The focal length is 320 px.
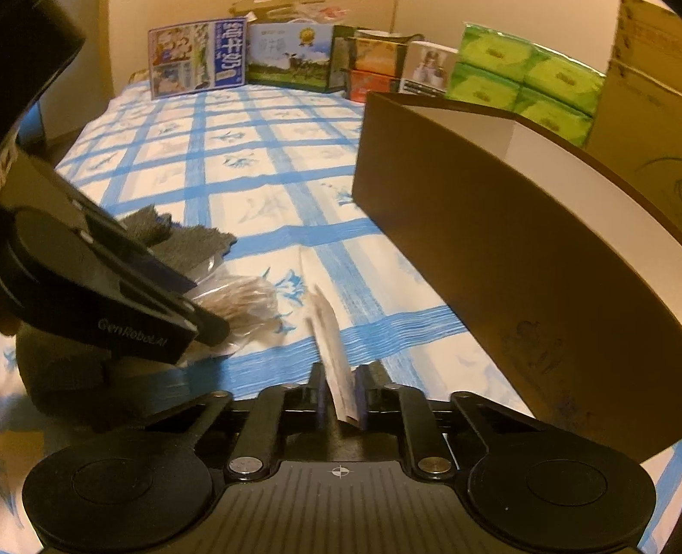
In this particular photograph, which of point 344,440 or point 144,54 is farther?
point 144,54

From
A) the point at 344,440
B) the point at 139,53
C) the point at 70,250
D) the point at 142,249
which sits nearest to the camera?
the point at 70,250

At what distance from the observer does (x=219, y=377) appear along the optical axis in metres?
0.17

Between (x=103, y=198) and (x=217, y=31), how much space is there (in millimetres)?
682

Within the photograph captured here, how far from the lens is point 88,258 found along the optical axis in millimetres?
85

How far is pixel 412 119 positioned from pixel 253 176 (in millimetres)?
210

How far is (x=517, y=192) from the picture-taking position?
0.16 meters

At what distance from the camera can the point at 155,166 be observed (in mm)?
374

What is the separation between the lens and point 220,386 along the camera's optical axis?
0.17 m

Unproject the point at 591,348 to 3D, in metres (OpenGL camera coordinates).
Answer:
(0.133, -0.035, -0.130)

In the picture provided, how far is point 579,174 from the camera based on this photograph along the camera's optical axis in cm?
29.9

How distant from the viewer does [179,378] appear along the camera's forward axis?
0.17m

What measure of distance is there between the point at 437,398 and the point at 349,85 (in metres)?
0.77

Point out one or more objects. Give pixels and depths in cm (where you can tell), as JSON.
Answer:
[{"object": "cardboard carton", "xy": [642, 96]}, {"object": "box", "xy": [492, 238], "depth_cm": 18.4}, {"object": "thin flat packet", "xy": [330, 337]}, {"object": "towel", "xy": [186, 242], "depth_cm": 25.0}, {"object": "bag", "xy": [250, 303], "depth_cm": 18.5}]

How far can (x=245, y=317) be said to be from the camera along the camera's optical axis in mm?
186

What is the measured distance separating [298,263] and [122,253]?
135mm

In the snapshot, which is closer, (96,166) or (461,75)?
(96,166)

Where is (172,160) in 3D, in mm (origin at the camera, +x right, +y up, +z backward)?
(-234, 165, -386)
